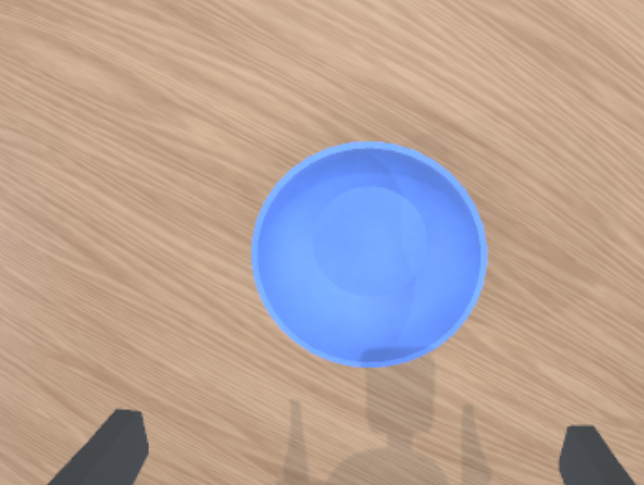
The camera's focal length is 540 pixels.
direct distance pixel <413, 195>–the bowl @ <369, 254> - 0.04 metres
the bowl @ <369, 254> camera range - 0.28 metres
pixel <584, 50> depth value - 0.25 metres
